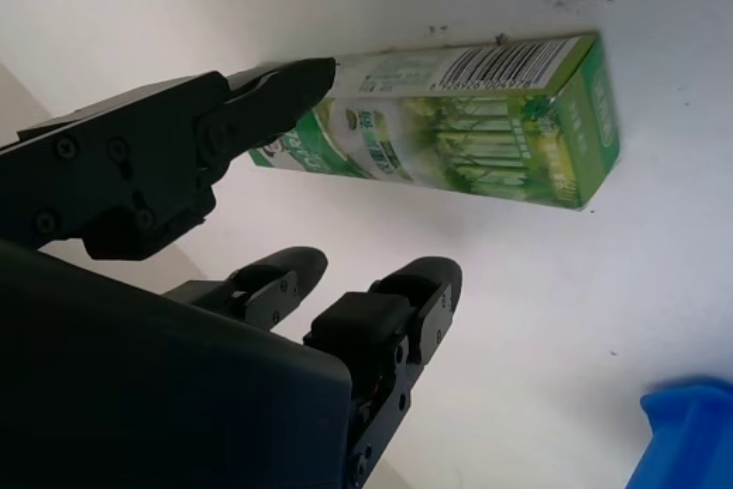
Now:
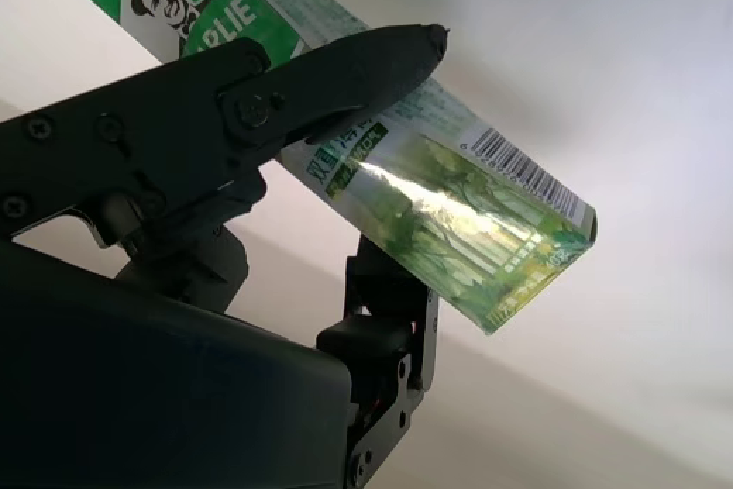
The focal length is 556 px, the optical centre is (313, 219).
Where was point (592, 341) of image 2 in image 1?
[437, 427]
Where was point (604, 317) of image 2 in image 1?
[452, 408]
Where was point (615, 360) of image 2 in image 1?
[450, 448]
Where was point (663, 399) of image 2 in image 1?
out of view
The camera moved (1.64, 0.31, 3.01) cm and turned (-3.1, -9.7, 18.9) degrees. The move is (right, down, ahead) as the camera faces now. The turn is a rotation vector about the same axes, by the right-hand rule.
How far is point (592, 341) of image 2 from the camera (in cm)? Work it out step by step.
In image 1: (437, 427)
Lens distortion: small
Without the rotation = (437, 427) rotated by (3.1, 9.7, -18.9) degrees = (596, 337)
Shift in x = 596 - 592 = 4 px, too small to triangulate
Estimated depth ~ 39.8 cm
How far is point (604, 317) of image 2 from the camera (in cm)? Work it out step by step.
In image 1: (452, 408)
Lens distortion: small
Without the rotation = (452, 408) rotated by (3.1, 9.7, -18.9) degrees = (606, 313)
Shift in y = 313 - 317 = -4 px, too small to triangulate
Estimated depth ~ 34.5 cm
